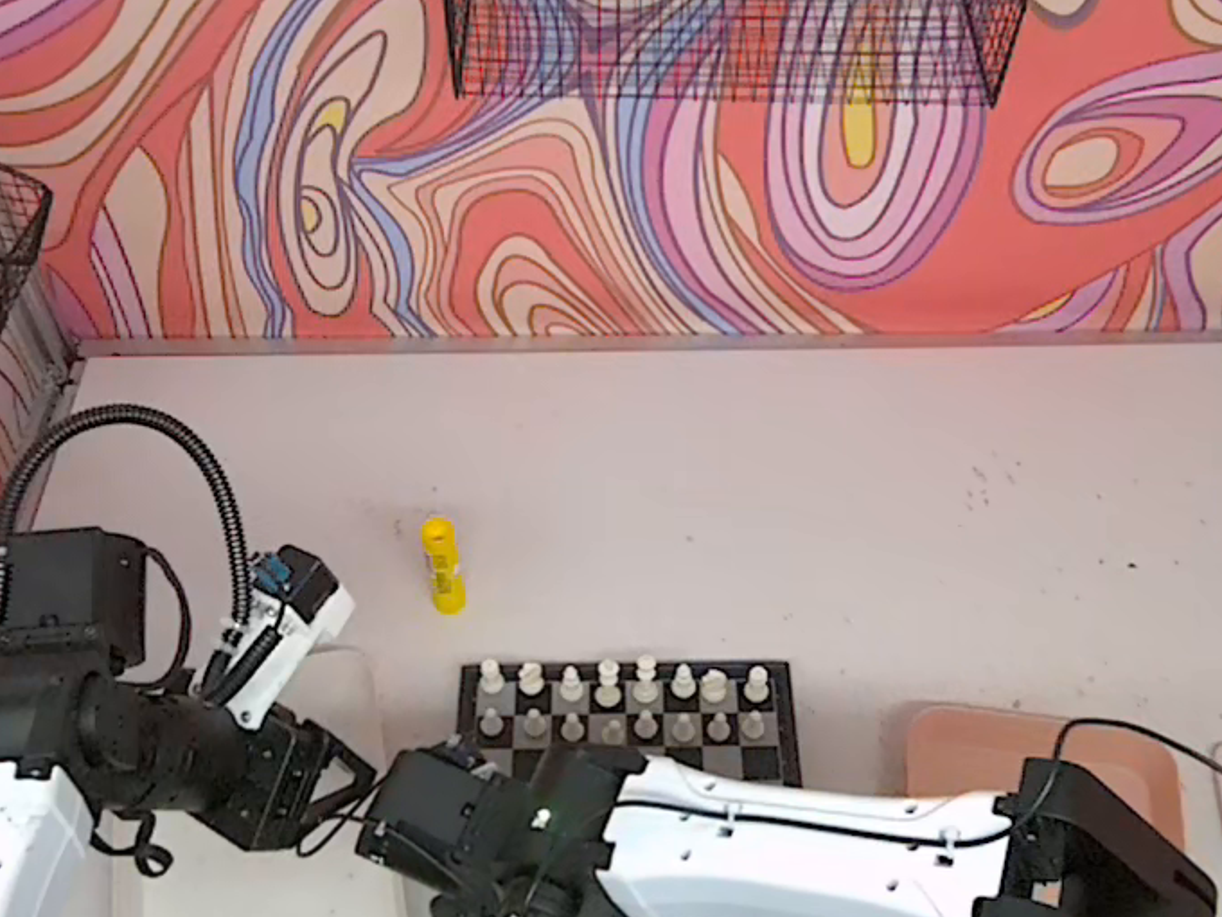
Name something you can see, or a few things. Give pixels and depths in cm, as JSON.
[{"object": "yellow glue stick", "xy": [439, 534], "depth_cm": 98.5}]
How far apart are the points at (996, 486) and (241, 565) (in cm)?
69.4
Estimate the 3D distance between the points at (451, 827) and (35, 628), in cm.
21.7
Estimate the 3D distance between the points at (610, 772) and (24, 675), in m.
0.257
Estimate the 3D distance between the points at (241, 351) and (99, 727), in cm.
78.1
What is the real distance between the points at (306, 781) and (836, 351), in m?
0.747
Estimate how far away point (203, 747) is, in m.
0.650
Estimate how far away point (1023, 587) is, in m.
1.075
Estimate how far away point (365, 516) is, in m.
1.109
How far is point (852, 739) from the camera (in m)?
0.968
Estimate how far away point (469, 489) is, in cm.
112.9
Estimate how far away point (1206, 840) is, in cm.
93.4
